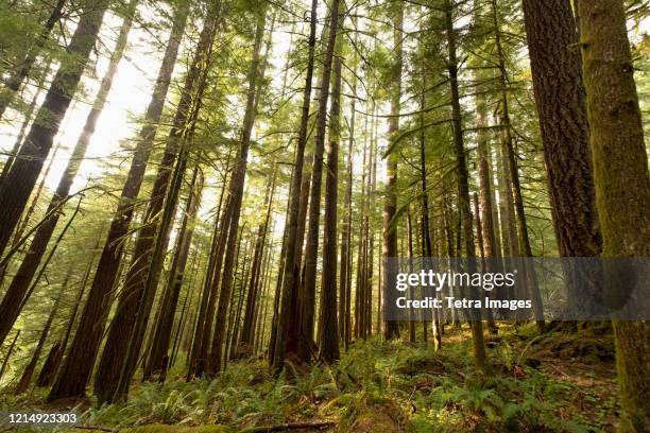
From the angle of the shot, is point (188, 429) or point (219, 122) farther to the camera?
point (219, 122)

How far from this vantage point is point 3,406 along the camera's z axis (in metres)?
6.41

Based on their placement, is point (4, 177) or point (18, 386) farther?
point (18, 386)

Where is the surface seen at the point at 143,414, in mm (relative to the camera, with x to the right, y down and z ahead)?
(-2650, 2899, 4641)

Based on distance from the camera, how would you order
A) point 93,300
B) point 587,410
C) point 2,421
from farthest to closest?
point 93,300
point 2,421
point 587,410

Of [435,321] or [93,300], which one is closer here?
[435,321]

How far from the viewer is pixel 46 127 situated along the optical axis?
23.6 ft

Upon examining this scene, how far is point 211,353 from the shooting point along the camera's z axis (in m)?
8.36

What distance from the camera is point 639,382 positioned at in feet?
6.85

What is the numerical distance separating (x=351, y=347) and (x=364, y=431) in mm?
9495

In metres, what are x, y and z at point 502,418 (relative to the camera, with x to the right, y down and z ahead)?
(1.50, 1.71, 2.67)

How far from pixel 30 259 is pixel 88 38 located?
606 cm

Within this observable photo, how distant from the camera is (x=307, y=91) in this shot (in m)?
5.93

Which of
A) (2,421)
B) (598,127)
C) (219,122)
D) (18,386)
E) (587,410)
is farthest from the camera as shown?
(18,386)

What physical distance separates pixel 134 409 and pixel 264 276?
19.6 m

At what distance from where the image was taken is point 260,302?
29094 mm

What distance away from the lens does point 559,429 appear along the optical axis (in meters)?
2.57

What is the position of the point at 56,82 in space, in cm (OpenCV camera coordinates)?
(-570, -285, 673)

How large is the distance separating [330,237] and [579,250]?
5065 mm

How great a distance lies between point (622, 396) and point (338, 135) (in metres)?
7.01

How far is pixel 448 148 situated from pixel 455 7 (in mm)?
2022

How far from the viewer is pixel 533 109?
26.9ft

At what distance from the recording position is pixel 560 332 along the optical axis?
183 inches
